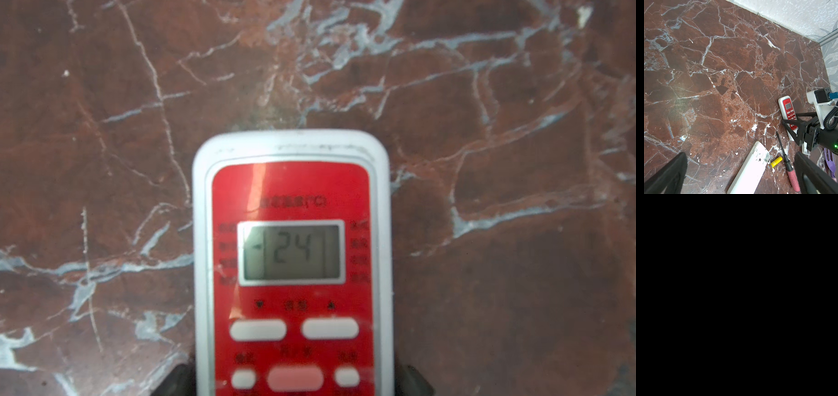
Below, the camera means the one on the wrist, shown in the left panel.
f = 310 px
Which has more distance from the camera: the red-faced remote control @ (293, 259) or point (407, 206)?
point (407, 206)
Point (95, 127) — depth, in metres? Round it. Digits only.
0.09
What's the depth of point (48, 184) in this frame, in metres? Round it. Digits only.
0.09
How far from the camera would you say point (34, 155) is, in metres? Round it. Digits only.
0.09
